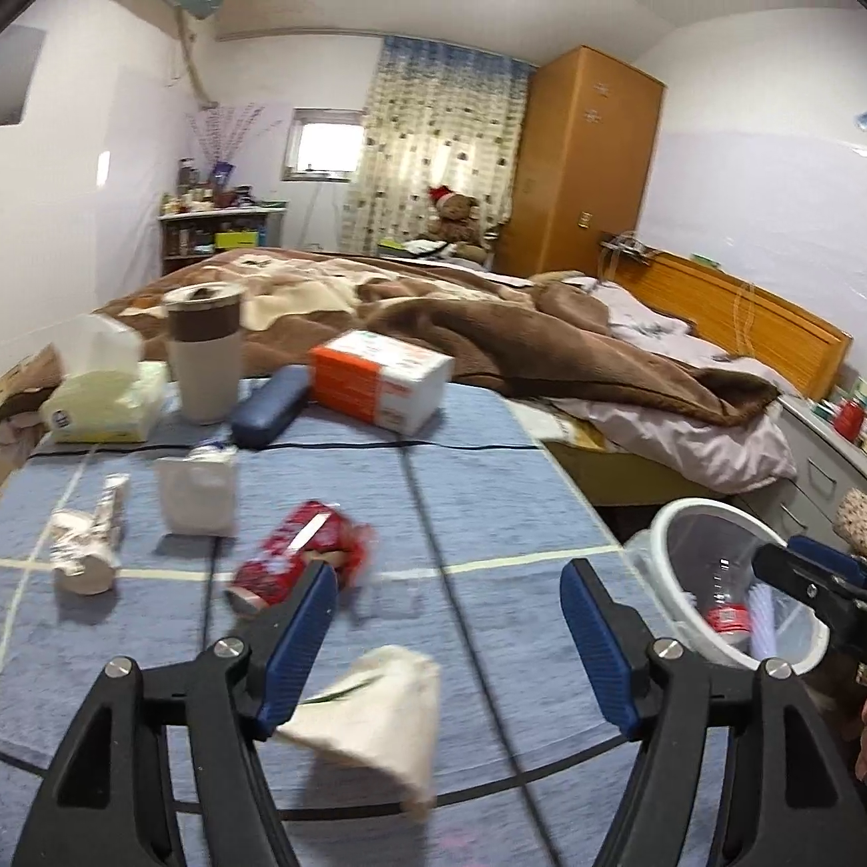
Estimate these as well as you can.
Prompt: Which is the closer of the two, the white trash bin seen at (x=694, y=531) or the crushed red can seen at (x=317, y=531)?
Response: The nearer one is the crushed red can.

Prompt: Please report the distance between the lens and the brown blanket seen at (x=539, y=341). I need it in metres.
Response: Maybe 0.754 m.

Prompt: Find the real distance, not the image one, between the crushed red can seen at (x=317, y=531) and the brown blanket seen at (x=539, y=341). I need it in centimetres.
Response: Best guess: 64.3 cm.

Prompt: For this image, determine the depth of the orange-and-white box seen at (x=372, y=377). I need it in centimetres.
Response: About 39.6 cm from the camera.

